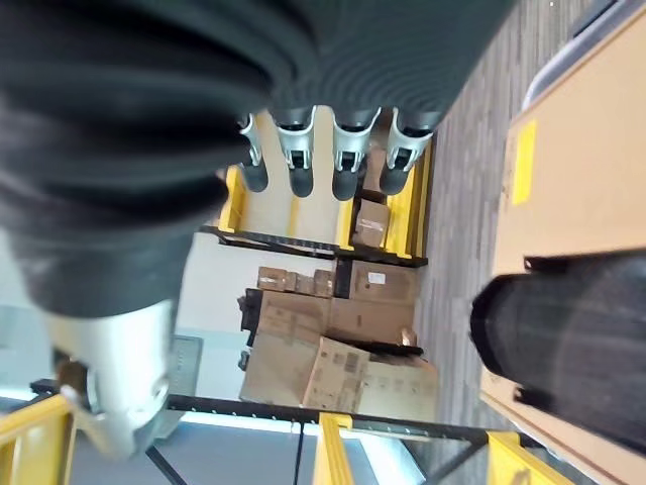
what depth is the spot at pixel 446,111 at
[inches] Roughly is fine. Roughly 4 in
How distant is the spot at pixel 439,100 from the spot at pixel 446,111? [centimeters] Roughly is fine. Roughly 1 cm
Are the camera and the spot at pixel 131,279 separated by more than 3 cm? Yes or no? Yes
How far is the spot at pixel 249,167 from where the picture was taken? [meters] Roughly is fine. Roughly 0.16 m
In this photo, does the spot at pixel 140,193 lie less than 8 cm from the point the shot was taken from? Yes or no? Yes
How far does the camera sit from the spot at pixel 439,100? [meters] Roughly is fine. Roughly 0.09 m
